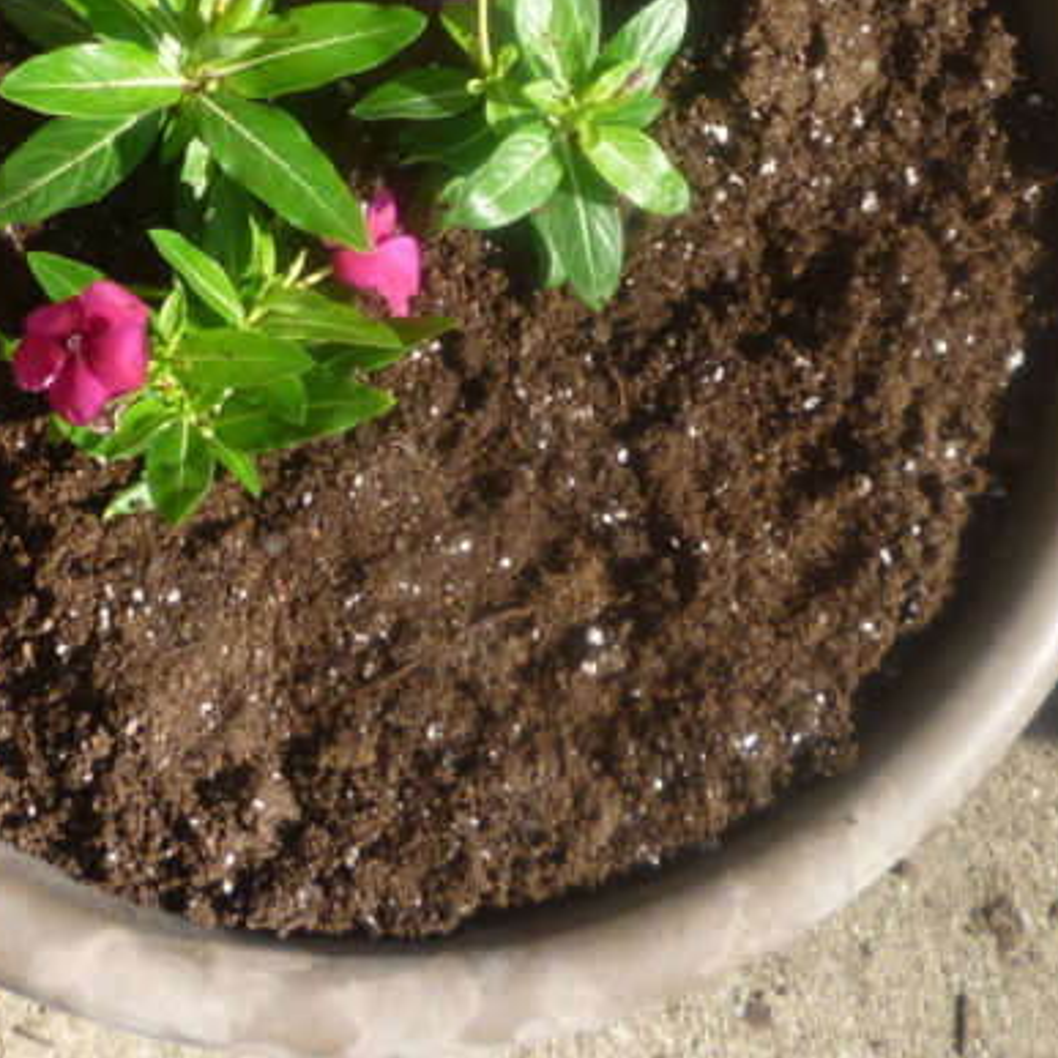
- Say whether the green leaf at pixel 321,47 is located less than 27 centimetres from the camera that shot this. (Y/N)
- N.
- Range to the point at 818,304? Write numbers in words.
- Seventy-three centimetres.
- How far would I have to move to get from the green leaf at pixel 321,47 to the point at 818,304 in a straight line? Write numbers in words.
- Eighteen centimetres.
- From where this photo was taken, how far away is the point at 580,652? Write numbers in words.
- Seventy-two centimetres.
- What's the range from the camera to the point at 597,512? Write numbers in words.
- Seventy-three centimetres.
- Estimate the distance from the camera to the point at 25,627. Write numbers in words.
- Seventy-two centimetres.
